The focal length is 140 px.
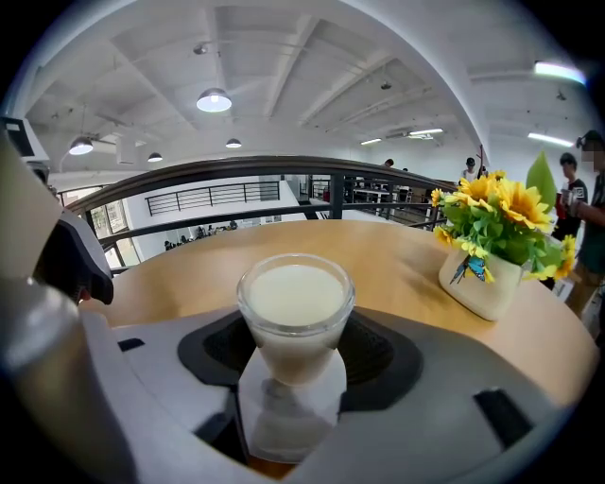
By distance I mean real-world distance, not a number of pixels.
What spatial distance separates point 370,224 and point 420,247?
0.182 meters

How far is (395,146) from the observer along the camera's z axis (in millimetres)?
4501

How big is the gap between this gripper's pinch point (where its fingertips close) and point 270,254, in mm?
169

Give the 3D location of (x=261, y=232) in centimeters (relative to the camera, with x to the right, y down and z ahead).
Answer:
(-10.8, -1.9, 38.0)

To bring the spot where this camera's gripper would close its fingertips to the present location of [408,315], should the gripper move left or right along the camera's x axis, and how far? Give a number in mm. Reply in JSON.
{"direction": "right", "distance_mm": 129}

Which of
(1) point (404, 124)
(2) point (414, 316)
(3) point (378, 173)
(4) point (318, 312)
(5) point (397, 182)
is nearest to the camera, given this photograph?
(4) point (318, 312)

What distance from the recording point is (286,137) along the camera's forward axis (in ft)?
15.836

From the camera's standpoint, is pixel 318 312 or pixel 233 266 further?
pixel 233 266

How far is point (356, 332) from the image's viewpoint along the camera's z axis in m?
0.064

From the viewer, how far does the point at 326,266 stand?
8.1 centimetres

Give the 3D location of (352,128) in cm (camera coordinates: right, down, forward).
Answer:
(200.4, -435.9, 460.5)

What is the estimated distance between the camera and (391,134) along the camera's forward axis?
13.705 ft

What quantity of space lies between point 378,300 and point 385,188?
162.62 inches

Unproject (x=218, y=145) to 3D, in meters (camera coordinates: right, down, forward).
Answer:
(-3.063, -3.504, 4.328)

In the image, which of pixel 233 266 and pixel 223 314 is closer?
pixel 223 314

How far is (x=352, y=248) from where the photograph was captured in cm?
28.7

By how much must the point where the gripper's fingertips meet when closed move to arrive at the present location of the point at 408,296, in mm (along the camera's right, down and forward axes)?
(148, 22, 47)

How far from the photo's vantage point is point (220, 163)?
457 millimetres

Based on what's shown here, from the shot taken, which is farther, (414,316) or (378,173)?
(378,173)

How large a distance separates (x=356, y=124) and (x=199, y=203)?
6.912 m

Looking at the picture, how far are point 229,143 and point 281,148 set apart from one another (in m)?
1.960

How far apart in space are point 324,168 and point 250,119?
574.8cm

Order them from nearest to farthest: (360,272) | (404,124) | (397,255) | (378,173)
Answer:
(360,272), (397,255), (378,173), (404,124)

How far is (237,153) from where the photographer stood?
4684 mm

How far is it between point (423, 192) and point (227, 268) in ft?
17.451

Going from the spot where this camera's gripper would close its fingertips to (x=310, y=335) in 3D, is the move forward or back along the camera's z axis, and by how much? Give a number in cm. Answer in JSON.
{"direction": "back", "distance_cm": 5.2}

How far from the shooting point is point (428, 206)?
3.373 ft
